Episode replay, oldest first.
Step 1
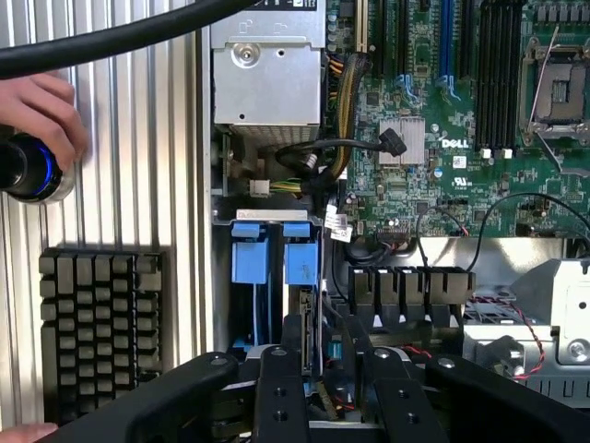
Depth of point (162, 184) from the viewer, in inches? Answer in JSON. {"result_in": 15.2}
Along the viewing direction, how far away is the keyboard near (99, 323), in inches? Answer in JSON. {"result_in": 14.5}
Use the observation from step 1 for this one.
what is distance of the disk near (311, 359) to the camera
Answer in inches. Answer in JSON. {"result_in": 9.6}
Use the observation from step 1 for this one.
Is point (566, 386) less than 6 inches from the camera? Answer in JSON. {"result": false}
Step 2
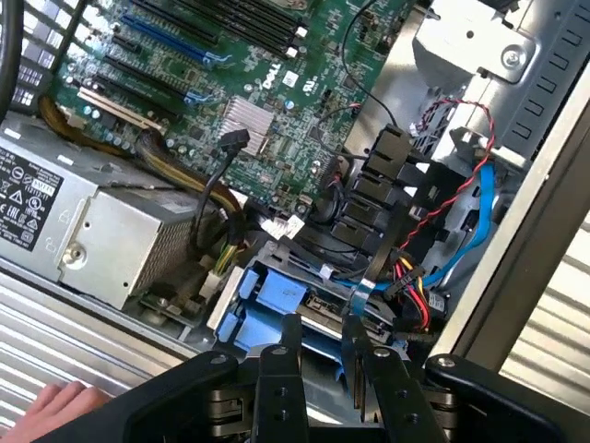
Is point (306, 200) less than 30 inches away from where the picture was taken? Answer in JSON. {"result": true}
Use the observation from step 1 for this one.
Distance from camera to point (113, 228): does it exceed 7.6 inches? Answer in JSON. {"result": true}
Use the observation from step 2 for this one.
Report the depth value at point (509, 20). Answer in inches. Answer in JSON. {"result_in": 10.7}
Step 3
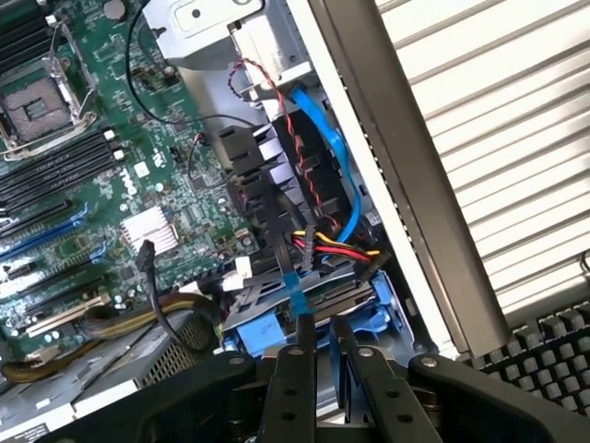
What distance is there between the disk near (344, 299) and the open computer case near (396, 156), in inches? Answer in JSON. {"result_in": 3.8}
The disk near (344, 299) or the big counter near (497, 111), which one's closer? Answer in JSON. {"result": "disk"}
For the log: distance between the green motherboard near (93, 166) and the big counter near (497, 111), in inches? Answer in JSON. {"result_in": 16.5}
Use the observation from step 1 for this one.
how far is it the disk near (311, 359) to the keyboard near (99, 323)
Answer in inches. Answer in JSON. {"result_in": 9.6}
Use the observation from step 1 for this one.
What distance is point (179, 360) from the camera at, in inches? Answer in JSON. {"result_in": 15.8}
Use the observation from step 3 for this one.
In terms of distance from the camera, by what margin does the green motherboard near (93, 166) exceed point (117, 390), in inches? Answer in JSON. {"result_in": 5.2}
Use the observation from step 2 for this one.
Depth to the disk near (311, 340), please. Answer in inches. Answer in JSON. {"result_in": 10.6}
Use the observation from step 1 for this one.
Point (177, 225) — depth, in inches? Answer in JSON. {"result_in": 15.4}
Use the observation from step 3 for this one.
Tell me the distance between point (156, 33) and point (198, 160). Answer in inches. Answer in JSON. {"result_in": 4.8}
